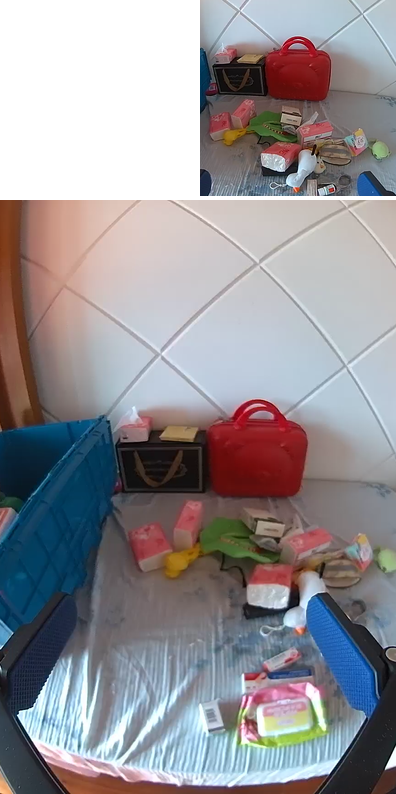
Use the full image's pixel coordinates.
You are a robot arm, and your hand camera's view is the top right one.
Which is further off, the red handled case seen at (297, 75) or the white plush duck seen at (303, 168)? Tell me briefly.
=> Farther: the red handled case
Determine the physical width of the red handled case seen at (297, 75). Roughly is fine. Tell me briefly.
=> That'd be about 0.30 metres.
